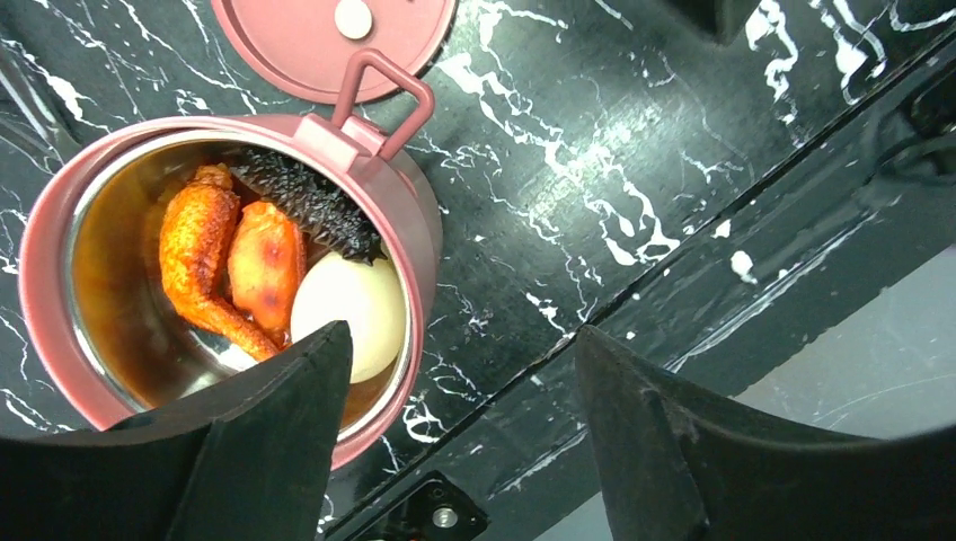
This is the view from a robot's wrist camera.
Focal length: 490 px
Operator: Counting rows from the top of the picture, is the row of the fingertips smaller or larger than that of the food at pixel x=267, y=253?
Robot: Larger
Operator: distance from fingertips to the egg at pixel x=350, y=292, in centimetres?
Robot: 6.6 centimetres
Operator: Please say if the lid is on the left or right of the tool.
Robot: Left
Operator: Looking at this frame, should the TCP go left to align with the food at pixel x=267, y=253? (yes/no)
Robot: Yes
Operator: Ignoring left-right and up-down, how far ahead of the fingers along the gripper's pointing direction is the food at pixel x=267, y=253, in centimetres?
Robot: 5.8 centimetres
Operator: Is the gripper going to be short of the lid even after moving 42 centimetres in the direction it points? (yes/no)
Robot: No
